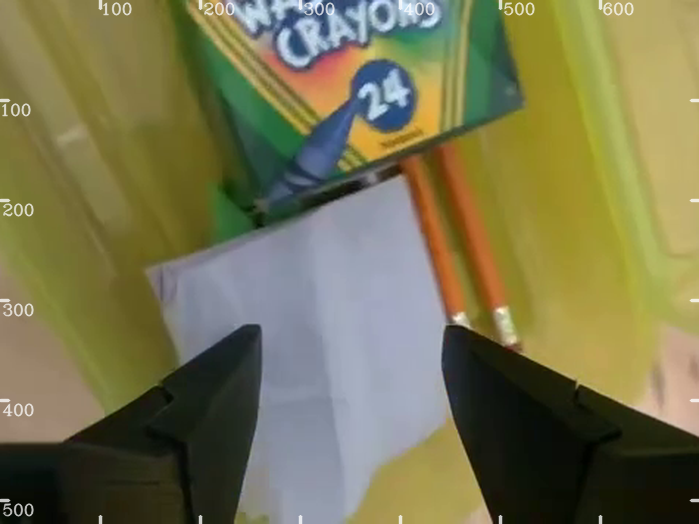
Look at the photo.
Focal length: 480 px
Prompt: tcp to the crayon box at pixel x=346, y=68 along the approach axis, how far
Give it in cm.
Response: 1.4

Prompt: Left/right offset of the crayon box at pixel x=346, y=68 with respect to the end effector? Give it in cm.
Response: 0.4 left

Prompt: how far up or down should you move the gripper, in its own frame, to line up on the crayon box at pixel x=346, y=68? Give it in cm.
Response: 5.9 up

